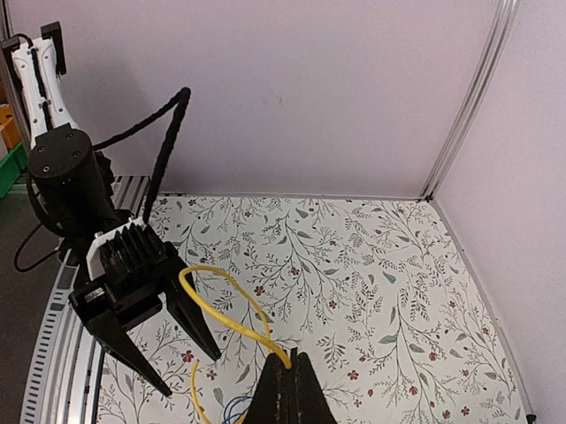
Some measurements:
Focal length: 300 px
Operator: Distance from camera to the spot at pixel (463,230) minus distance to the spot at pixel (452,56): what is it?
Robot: approx. 4.7 inches
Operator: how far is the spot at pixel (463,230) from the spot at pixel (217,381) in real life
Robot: approx. 24.4 inches
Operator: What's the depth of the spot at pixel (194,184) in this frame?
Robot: approx. 27.6 inches
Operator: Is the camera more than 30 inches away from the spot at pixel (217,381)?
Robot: no
